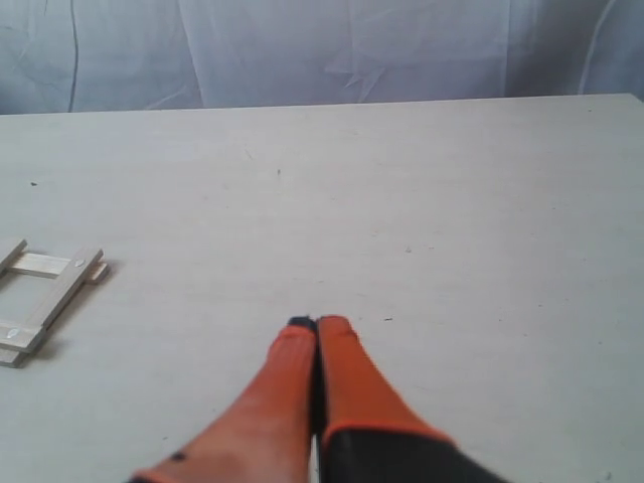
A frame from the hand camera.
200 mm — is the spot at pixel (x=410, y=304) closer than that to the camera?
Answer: Nope.
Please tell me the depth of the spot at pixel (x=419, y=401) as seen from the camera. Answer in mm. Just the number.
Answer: 296
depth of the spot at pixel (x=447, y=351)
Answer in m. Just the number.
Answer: 0.325
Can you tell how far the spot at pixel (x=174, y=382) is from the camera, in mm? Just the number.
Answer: 317
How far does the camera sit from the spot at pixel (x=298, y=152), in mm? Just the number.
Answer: 562
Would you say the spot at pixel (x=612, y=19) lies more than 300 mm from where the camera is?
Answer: Yep.
